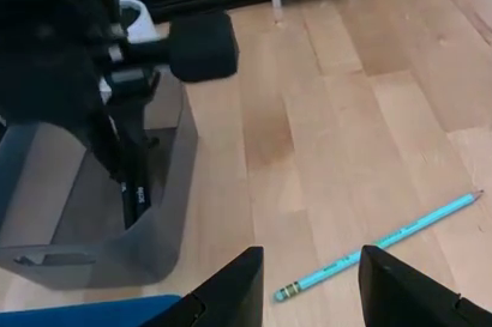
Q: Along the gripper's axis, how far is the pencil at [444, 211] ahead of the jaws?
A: 7.5 in
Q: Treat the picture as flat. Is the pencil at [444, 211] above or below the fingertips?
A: above
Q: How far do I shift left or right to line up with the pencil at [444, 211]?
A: right 4.8 in
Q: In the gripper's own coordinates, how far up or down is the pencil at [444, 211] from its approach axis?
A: down 2.4 in
